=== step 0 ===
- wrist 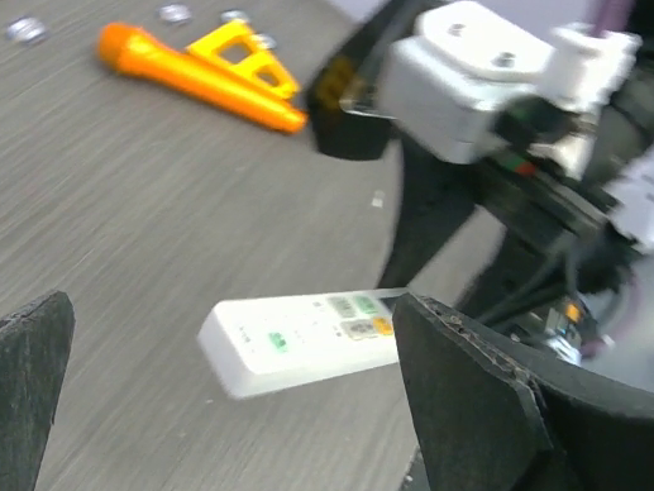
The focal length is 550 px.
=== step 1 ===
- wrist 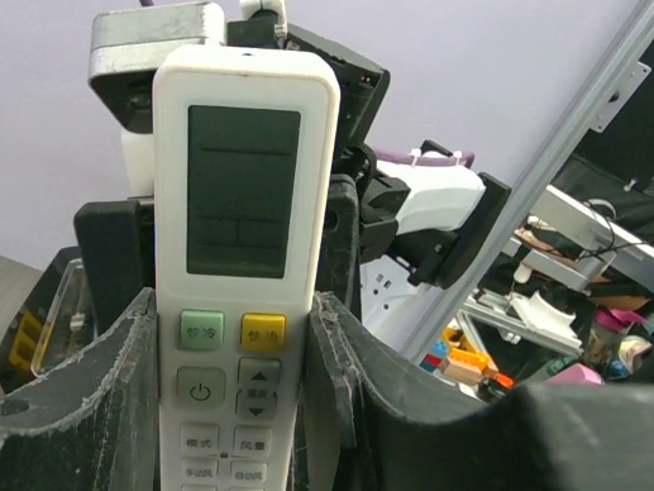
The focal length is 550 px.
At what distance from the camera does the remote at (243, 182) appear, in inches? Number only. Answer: 4.2
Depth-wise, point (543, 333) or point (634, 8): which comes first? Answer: point (634, 8)
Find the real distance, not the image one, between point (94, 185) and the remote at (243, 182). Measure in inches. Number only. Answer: 30.2
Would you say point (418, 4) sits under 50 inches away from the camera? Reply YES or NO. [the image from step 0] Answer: YES
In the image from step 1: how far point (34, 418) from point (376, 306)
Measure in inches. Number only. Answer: 20.5
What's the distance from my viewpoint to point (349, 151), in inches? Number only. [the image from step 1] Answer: 11.6
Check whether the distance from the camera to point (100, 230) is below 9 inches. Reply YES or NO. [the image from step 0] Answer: NO
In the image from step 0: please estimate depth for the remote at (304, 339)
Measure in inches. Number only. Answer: 8.9
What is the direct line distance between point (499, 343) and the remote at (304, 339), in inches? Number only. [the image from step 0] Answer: 5.0
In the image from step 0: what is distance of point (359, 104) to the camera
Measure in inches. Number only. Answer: 23.6
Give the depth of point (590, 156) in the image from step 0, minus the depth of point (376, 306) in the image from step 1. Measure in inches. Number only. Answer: -13.5
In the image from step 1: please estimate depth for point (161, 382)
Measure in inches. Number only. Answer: 4.9
